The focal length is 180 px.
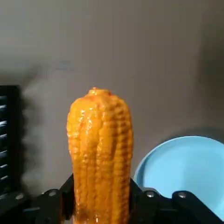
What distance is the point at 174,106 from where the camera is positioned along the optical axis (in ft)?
0.959

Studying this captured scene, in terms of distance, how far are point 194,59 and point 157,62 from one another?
0.057 metres

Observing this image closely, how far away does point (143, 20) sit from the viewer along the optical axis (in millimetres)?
269

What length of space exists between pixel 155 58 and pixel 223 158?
0.658ft

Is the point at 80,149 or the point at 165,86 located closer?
the point at 80,149

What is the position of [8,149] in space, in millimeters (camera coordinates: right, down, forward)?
(-178, 65, 308)

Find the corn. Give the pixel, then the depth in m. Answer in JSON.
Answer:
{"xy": [98, 154], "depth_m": 0.102}

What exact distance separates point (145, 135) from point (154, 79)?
0.312 ft

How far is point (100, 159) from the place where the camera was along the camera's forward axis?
10.3 centimetres

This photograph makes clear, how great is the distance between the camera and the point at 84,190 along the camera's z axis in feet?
0.361

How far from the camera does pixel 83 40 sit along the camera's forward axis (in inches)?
11.08

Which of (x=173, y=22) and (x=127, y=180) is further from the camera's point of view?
(x=173, y=22)

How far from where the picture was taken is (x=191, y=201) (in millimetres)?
98

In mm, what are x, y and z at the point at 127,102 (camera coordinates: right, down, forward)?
(25, -16, 297)

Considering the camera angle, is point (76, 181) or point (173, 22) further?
point (173, 22)

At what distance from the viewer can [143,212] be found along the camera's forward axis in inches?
3.39

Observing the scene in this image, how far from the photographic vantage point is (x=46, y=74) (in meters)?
0.298

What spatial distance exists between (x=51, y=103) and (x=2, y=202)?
0.222 metres
